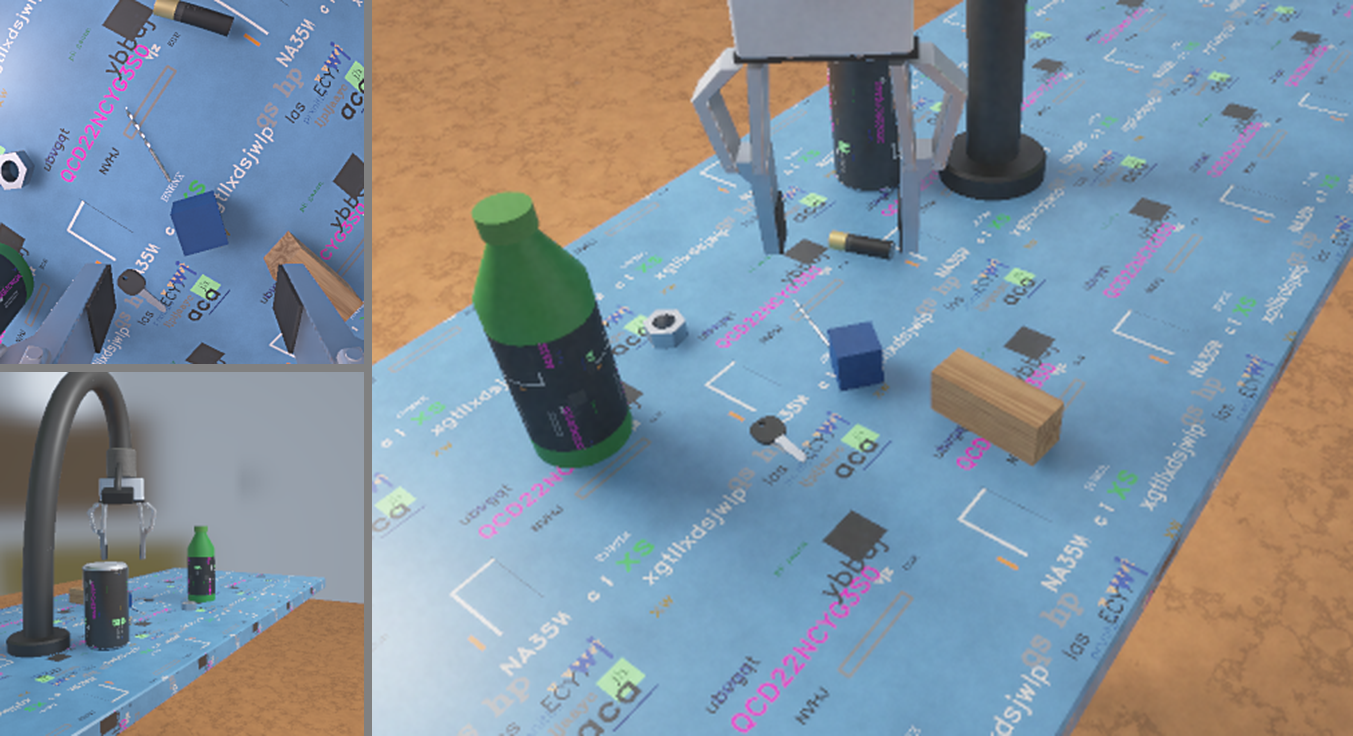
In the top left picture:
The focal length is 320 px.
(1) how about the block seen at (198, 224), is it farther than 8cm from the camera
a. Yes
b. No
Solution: a.
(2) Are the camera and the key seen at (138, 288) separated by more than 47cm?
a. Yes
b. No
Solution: b.
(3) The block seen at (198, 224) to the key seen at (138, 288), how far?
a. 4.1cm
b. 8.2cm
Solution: b.
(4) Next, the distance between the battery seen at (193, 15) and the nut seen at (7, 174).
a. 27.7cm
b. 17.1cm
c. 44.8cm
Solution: b.
